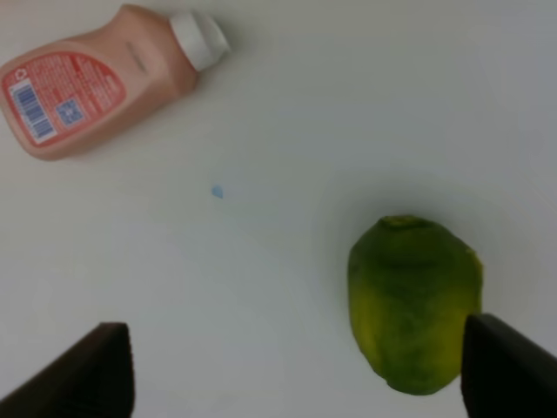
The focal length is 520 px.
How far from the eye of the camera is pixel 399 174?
0.930 feet

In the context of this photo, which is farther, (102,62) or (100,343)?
(102,62)

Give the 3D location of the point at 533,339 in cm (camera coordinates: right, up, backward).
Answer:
(13.6, -6.7, -28.2)

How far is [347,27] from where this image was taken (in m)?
0.283

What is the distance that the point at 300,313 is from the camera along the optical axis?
28.9 cm

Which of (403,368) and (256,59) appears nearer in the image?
(403,368)

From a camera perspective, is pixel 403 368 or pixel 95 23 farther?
pixel 95 23

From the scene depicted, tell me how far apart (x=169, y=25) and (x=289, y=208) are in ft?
0.365

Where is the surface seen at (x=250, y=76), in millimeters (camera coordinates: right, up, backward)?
(-15, 74, -287)

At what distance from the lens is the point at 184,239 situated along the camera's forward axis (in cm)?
29.2

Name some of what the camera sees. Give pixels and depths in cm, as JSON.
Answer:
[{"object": "green fruit", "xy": [414, 301], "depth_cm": 22.7}]

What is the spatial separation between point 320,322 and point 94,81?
0.171 meters

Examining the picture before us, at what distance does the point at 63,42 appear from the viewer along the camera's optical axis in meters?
0.262

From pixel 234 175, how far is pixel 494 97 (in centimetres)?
14.5

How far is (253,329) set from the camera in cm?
29.1

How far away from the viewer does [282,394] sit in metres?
0.292

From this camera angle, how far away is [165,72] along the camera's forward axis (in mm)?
258

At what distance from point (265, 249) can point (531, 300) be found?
0.144 meters
